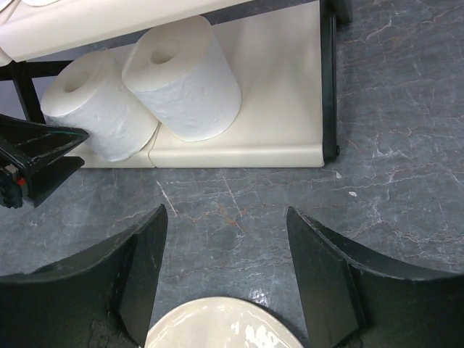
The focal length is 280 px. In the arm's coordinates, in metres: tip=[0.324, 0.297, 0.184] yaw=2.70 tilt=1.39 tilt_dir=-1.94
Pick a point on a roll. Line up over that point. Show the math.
Roll: at (176, 70)
Spot straight below the gripper: (291, 270)
Gap right in the image ≈ -0.070 m
Gap up in the image ≈ 0.176 m
Image right, in the arm's axes = (cos(yaw), sin(yaw)) = (cos(2.70), sin(2.70)) = (-0.904, 0.427)
Image up, in the arm's axes = (-sin(yaw), cos(yaw)) = (-0.427, -0.904)
Move = gap right × image right + gap up × image up = -0.070 × (-0.904, 0.427) + 0.176 × (-0.427, -0.904) = (-0.012, -0.189) m
Goal = tip + move = (0.324, 0.297) + (-0.012, -0.189) = (0.312, 0.108) m
Length of the move = √((-0.012)² + (-0.189)²) = 0.189 m
Lined up before moving (within 0.02 m)? 0.189 ≥ 0.02, so no
